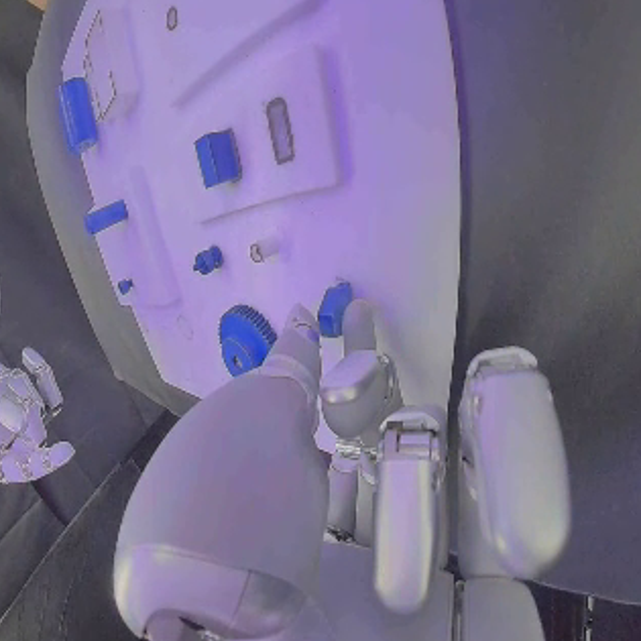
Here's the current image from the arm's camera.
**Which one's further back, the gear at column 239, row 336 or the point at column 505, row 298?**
gear at column 239, row 336

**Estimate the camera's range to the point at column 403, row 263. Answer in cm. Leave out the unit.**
12.7

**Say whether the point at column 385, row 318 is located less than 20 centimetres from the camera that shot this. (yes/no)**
Yes.

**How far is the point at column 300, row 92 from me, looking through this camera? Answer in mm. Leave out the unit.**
111

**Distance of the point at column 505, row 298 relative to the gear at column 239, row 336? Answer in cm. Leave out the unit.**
16.6

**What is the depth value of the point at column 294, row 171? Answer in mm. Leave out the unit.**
128

